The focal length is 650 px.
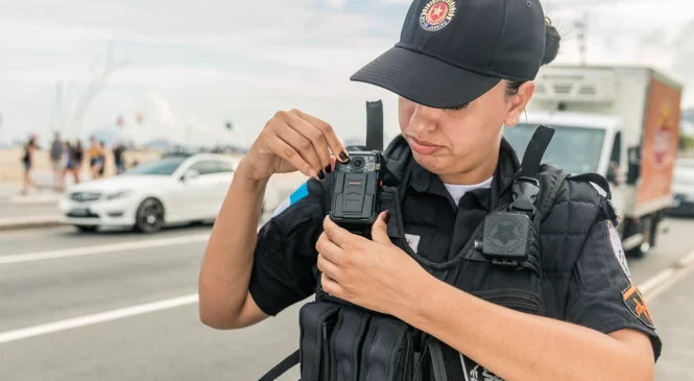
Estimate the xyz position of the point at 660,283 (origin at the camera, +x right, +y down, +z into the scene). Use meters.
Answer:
(4.06, 1.20, 8.47)

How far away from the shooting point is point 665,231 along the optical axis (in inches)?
482

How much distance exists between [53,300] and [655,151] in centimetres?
905

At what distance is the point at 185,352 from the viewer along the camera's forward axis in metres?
4.88

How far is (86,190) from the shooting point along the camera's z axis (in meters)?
11.1

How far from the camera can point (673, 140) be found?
39.1ft

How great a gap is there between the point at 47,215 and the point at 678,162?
17.7 metres

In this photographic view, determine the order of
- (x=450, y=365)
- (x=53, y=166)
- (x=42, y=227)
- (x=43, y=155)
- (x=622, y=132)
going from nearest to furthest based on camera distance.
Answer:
(x=450, y=365)
(x=622, y=132)
(x=42, y=227)
(x=53, y=166)
(x=43, y=155)

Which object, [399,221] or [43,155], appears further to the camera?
[43,155]

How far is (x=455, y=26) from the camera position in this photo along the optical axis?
4.49ft

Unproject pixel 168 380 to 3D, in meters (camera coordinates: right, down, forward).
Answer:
(-1.18, 1.25, 4.31)

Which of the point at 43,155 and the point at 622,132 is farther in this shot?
the point at 43,155

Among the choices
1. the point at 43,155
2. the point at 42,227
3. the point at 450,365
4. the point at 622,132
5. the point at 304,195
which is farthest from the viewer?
the point at 43,155

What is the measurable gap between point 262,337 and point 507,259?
426 centimetres

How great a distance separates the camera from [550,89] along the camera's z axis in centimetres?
876

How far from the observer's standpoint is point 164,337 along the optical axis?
5262 mm

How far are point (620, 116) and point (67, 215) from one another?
8.93m

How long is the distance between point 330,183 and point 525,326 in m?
0.58

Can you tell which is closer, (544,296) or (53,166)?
(544,296)

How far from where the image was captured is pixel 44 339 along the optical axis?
5.09 metres

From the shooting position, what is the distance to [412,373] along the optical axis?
1346 millimetres

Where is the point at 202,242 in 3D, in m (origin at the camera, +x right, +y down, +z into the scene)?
(-2.30, 0.83, 10.43)

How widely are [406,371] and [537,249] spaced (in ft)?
1.21
